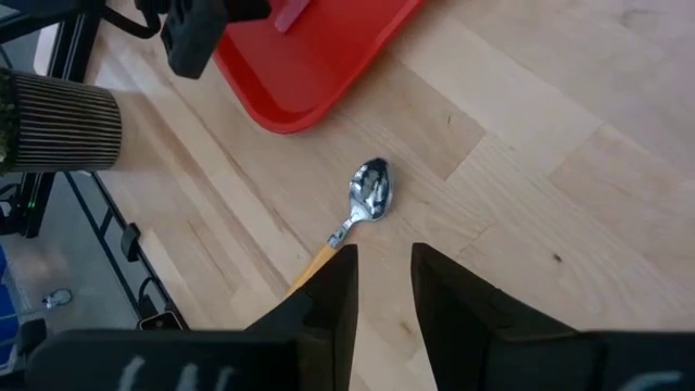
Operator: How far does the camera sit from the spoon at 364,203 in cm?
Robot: approx. 29.5 centimeters
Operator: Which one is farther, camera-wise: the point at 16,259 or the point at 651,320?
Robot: the point at 16,259
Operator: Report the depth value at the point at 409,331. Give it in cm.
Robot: approx. 29.5 centimeters
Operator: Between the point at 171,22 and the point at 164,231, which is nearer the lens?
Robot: the point at 171,22
